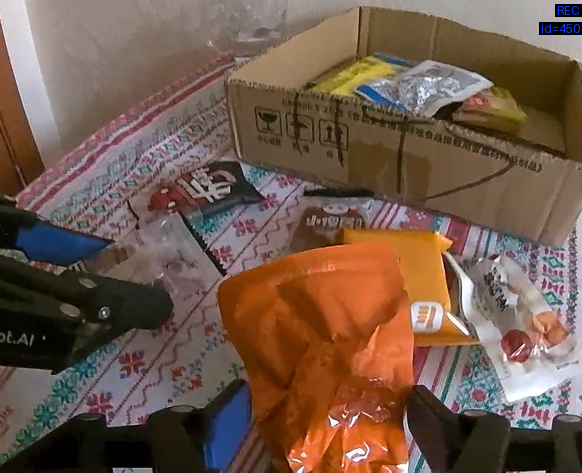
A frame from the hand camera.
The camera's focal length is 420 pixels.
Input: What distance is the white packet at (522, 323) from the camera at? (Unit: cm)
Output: Looking through the camera, the white packet at (522, 323) is about 18.7cm away.
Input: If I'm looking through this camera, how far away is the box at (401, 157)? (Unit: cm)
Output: The z-distance from the camera to the box at (401, 157) is 25.5cm.
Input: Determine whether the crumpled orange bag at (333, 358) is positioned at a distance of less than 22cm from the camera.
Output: yes
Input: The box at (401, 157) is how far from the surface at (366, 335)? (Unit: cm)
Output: The straight-line distance between the surface at (366, 335) and the box at (401, 157) is 15.2cm.
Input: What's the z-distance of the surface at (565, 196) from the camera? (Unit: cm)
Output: The estimated depth of the surface at (565, 196) from the camera is 21.0cm.
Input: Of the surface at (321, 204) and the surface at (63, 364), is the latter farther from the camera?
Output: no
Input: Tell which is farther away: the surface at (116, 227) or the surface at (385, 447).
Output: Of the pair the surface at (116, 227) and the surface at (385, 447), the one farther out is the surface at (116, 227).
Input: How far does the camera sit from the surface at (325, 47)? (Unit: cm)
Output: The range from the camera to the surface at (325, 47) is 39.9cm.
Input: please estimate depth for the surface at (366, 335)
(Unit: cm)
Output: In camera coordinates, the surface at (366, 335) has a depth of 13.5cm.
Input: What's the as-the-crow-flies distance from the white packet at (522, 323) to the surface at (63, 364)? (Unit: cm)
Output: A straight line from the white packet at (522, 323) to the surface at (63, 364) would be 19.9cm long.
